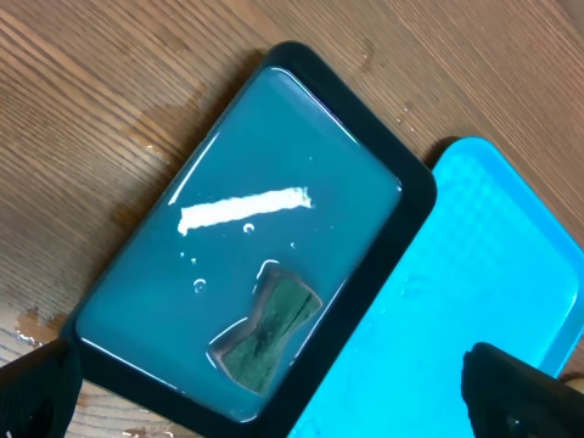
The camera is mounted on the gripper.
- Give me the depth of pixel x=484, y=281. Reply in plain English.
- Along the camera's viewing axis, pixel x=484, y=281 is 42.5 centimeters out.
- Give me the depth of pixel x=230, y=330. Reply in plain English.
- Along the camera's viewing axis, pixel x=230, y=330 is 31.3 centimeters out.
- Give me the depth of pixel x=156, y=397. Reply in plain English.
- Along the camera's viewing axis, pixel x=156, y=397 is 28.5 centimeters out.
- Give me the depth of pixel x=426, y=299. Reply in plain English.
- Along the camera's viewing axis, pixel x=426, y=299 is 39.4 centimeters out.
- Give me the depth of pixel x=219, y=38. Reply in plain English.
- Along the camera's viewing axis, pixel x=219, y=38 is 29.4 centimeters out.
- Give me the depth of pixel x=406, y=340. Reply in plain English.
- Along the camera's viewing axis, pixel x=406, y=340 is 38.8 centimeters out.
